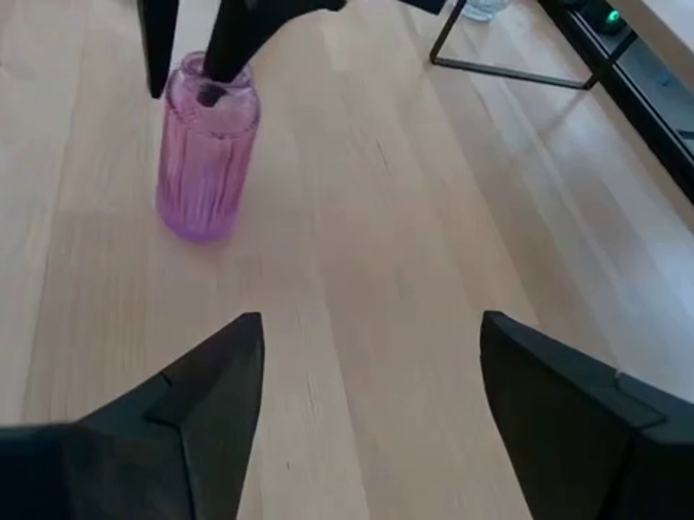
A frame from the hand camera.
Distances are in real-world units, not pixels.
The distance from the spot at (512, 370) to the spot at (256, 283) is 179 mm.
From the viewpoint of this photo, the spot at (32, 215) is 231 mm away.
In this image, the depth of the spot at (440, 439) is roughly 236 mm.
The spot at (623, 395) lies at a distance from the spot at (440, 439) of about 180 mm.
